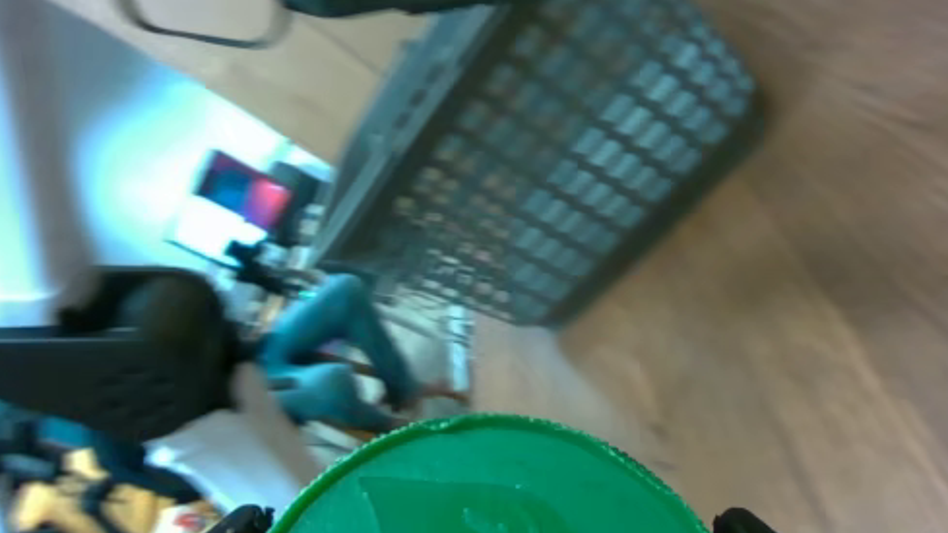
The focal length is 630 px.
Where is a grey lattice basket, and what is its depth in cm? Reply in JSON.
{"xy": [561, 121], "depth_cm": 53.2}
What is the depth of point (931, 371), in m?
0.361
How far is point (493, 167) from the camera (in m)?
0.555
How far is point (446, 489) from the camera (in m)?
0.071
